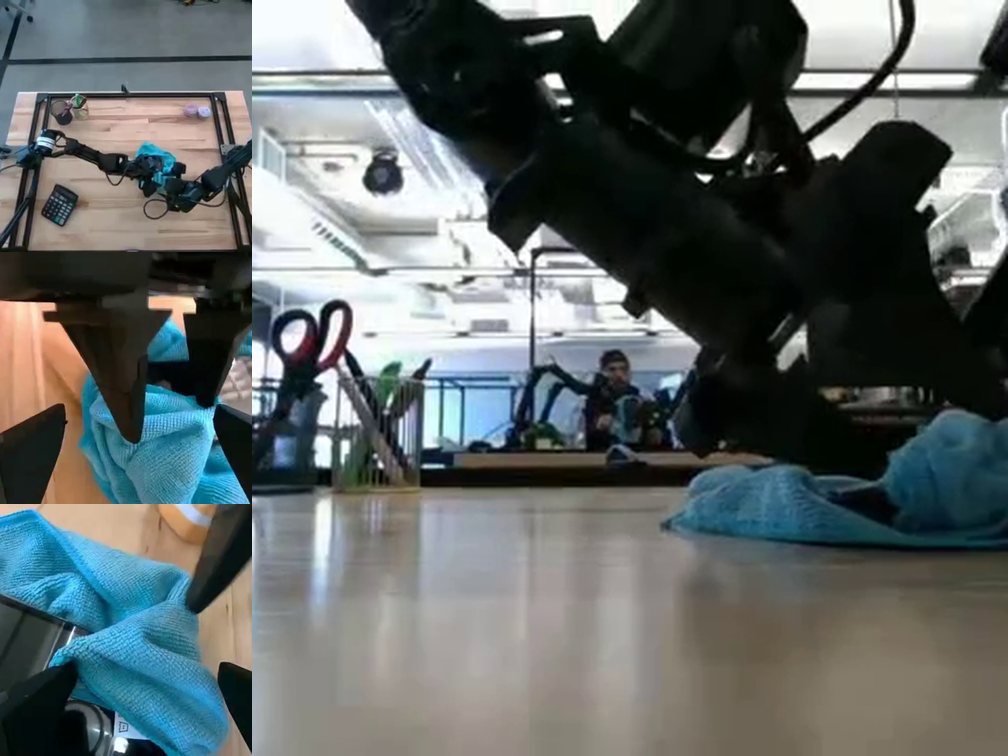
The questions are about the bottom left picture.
Compute the lateral displacement of the orange bottle seen at x=185, y=519 from the center of the fingertips.
It's 4.6 cm to the right.
how much further forward from the jaw tips to the orange bottle seen at x=185, y=519
I'd say 13.5 cm.
how about the orange bottle seen at x=185, y=519, up or down from the tool axis in the gripper cam?
I'd say up.
